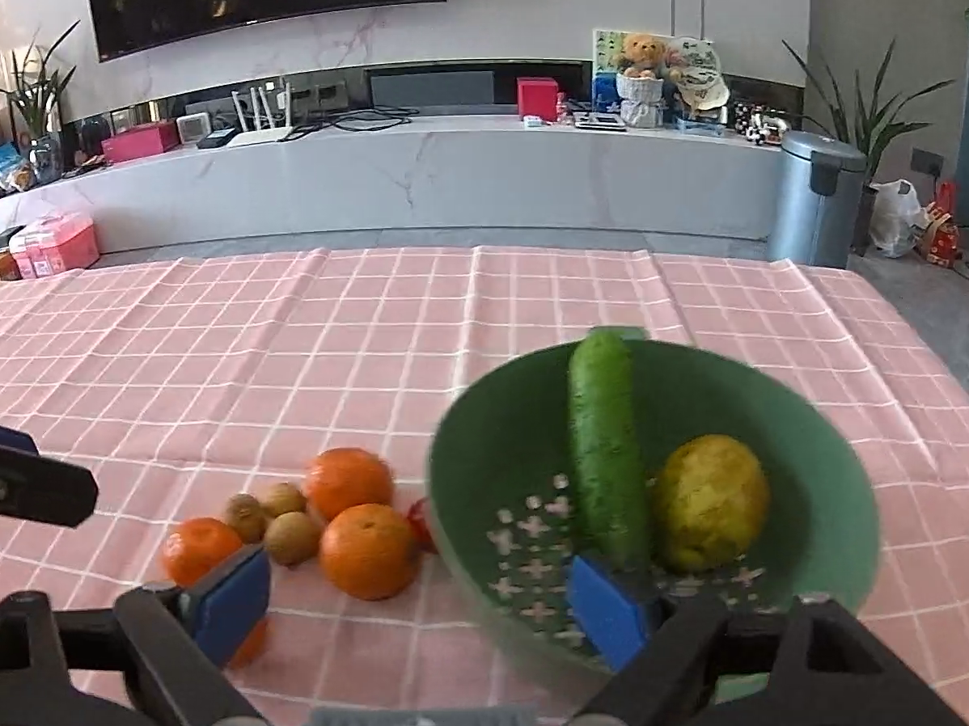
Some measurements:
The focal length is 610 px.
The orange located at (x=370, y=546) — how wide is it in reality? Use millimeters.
45
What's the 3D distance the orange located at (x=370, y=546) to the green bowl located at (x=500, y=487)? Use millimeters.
75
